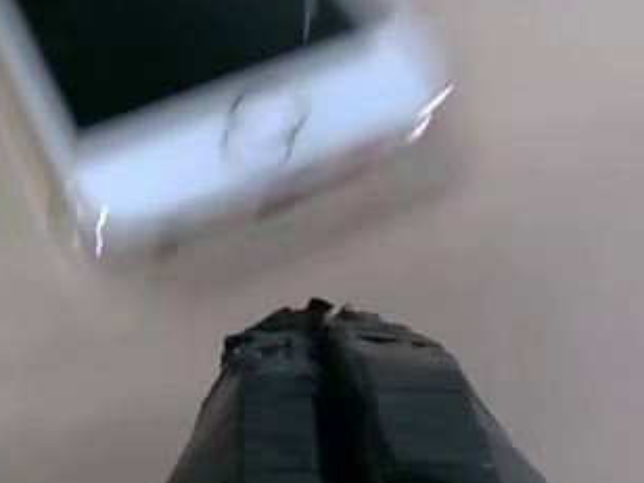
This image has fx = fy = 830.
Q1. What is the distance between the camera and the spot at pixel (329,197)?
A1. 126 mm

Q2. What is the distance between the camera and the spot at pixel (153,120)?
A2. 124 mm

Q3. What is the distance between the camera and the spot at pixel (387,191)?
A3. 129 mm

